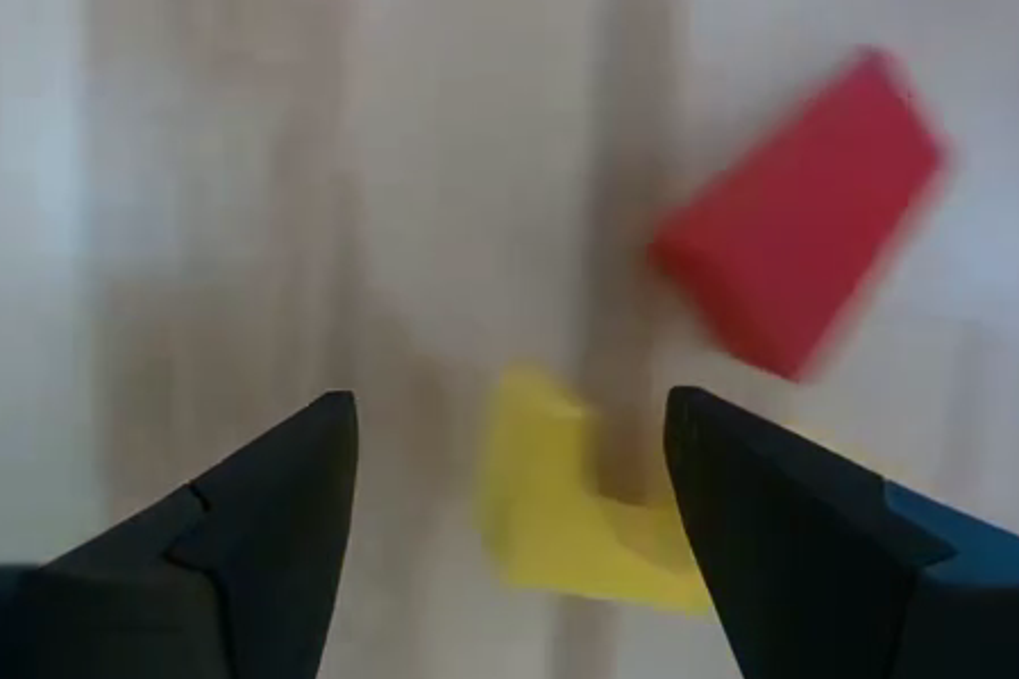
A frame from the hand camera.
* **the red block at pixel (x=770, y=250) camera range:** 124 mm
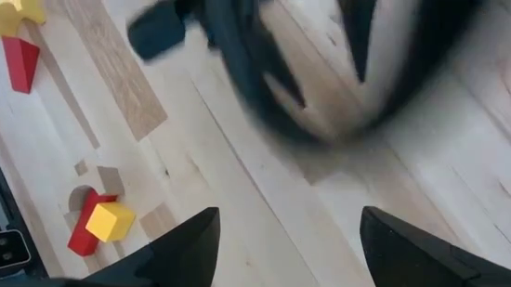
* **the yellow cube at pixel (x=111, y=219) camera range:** 303 mm
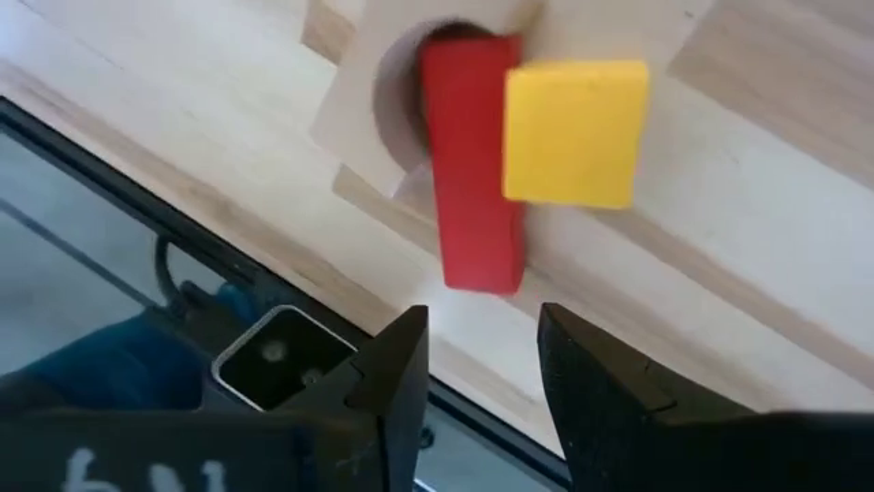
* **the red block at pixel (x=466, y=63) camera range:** 104 mm
